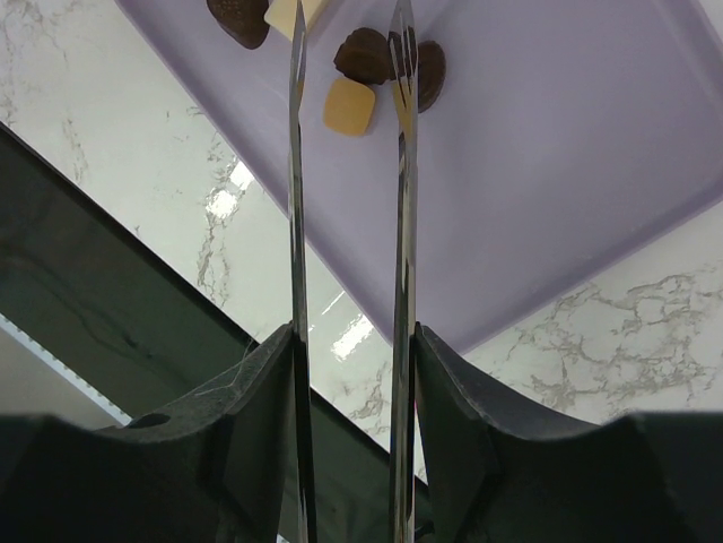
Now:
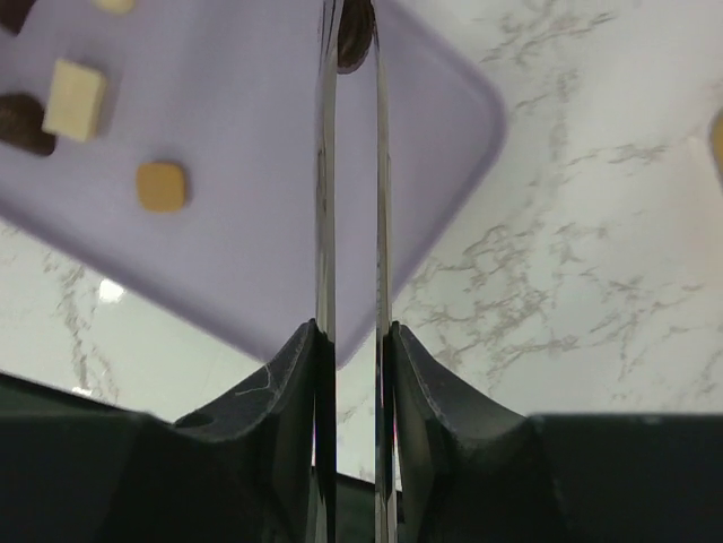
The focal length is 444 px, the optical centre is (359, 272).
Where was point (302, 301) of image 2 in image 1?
[435, 277]
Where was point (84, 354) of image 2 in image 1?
[211, 251]
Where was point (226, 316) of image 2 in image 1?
[355, 263]
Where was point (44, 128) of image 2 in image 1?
[265, 18]
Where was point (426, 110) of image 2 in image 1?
[658, 119]
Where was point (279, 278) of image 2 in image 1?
[422, 246]
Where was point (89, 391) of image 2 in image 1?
[203, 287]
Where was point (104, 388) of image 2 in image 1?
[216, 289]
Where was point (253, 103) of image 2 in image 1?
[471, 54]
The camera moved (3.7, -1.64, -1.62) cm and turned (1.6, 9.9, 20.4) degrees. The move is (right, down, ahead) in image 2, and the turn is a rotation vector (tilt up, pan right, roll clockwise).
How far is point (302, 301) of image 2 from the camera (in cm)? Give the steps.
In image 1: (435, 277)
Lens distortion: small
Without the rotation = (435, 277) rotated by (-1.6, -9.9, -20.4) degrees = (358, 276)
Parallax in x = 358 - 302 = 56 px
Pixels from centre = 358 - 359 = -1 px
Depth = (focal length * move right - pixels from centre * move ahead) / parallax = (444 * 3.7 - (-1) * (-1.62)) / 56 = (1642.8 - 1.62) / 56 = 1641.18 / 56 = 29.3 cm
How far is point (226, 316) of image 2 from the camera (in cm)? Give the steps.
In image 1: (355, 263)
Lens distortion: small
Without the rotation = (355, 263) rotated by (-1.6, -9.9, -20.4) degrees = (278, 291)
Parallax in x = 278 - 226 = 52 px
Pixels from centre = 278 - 359 = -81 px
Depth = (focal length * move right - pixels from centre * move ahead) / parallax = (444 * 3.7 - (-81) * (-1.62)) / 52 = (1642.8 - 131.22) / 52 = 1511.58 / 52 = 29.1 cm
